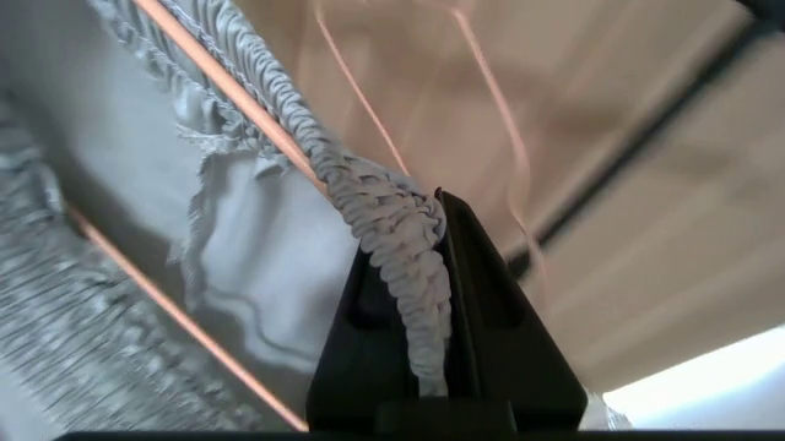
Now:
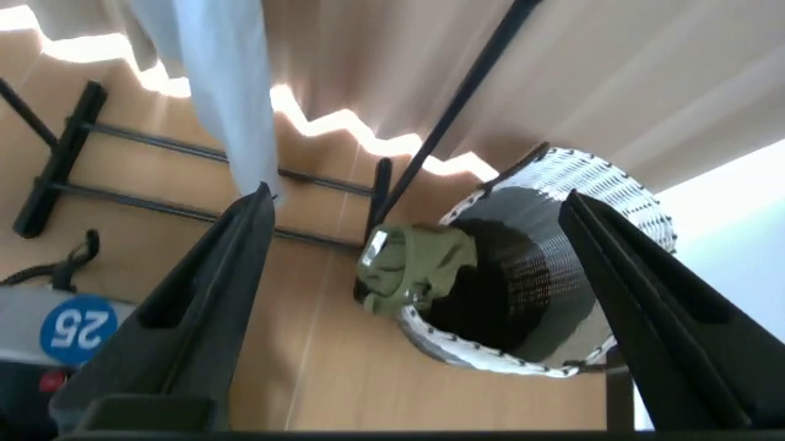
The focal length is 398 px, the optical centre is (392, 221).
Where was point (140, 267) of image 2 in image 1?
out of view
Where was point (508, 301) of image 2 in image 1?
out of view
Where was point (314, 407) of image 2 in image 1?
out of view
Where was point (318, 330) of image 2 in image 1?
out of view
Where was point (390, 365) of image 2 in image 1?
out of view
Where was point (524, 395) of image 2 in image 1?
out of view
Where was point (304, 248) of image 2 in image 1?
out of view
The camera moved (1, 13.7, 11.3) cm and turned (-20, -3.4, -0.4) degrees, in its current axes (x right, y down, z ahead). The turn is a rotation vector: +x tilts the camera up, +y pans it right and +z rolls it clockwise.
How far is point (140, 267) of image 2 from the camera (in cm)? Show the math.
In image 1: out of view, so can't triangulate
Depth ≈ 77.6 cm
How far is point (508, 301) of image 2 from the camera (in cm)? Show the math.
In image 1: out of view, so can't triangulate
Depth ≈ 98.1 cm
